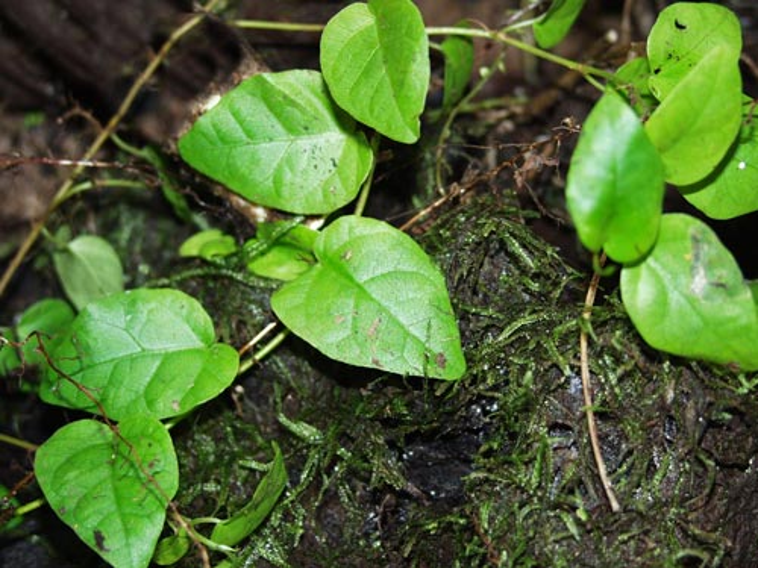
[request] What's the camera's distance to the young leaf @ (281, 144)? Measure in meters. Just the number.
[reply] 0.217
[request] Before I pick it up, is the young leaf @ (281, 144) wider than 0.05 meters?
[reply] no
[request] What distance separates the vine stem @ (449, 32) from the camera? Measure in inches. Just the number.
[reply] 9.0
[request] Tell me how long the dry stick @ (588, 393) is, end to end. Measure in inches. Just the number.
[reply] 1.7
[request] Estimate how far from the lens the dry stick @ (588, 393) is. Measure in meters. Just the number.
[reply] 0.200
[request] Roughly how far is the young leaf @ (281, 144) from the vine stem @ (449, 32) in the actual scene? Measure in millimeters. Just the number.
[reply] 40
